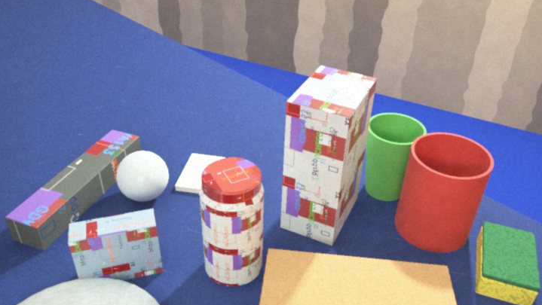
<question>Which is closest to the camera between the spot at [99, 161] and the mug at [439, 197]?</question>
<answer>mug at [439, 197]</answer>
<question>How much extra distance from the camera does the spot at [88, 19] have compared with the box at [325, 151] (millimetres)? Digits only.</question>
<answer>626</answer>
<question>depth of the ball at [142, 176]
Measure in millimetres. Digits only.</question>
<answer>592</answer>
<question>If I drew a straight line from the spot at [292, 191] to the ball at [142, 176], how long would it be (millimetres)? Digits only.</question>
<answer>183</answer>
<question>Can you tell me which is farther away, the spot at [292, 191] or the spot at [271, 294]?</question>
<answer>spot at [292, 191]</answer>
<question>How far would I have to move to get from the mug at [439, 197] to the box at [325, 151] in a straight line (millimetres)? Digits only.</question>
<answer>136</answer>
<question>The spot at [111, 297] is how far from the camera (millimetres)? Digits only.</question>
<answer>495</answer>
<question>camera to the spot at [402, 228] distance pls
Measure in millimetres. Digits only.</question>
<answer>588</answer>
